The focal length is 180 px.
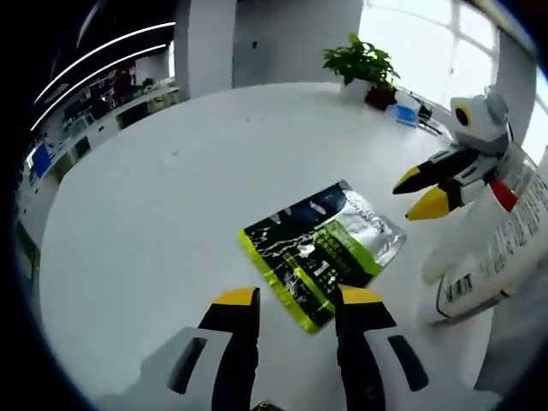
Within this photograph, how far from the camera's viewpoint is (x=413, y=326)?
0.115 metres

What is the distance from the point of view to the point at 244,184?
23.0 centimetres

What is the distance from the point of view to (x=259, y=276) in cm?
14.9

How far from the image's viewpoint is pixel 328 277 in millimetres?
150

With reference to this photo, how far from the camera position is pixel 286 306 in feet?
0.432

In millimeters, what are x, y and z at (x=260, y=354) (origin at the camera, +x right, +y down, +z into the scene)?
(-23, 107, 103)

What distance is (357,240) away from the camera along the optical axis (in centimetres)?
17.9

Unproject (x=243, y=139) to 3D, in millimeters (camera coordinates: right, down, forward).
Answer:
(-93, -136, 322)

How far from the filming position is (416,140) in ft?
1.516

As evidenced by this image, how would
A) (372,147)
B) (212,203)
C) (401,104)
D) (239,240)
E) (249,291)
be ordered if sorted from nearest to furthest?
(249,291) < (239,240) < (212,203) < (372,147) < (401,104)

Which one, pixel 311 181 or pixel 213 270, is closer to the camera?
pixel 213 270

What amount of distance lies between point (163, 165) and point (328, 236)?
0.967ft

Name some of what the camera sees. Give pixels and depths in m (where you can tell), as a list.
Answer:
- red cap (504, 195)
- white printed tube (490, 267)
- round white table (171, 197): 0.205 m
- potted plant (364, 64): 0.545 m

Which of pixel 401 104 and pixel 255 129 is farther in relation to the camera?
pixel 401 104

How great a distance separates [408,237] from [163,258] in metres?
0.277

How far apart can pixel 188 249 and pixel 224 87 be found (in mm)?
2842

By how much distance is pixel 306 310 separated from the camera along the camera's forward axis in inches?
5.12

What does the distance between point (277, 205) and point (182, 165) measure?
18.5 centimetres
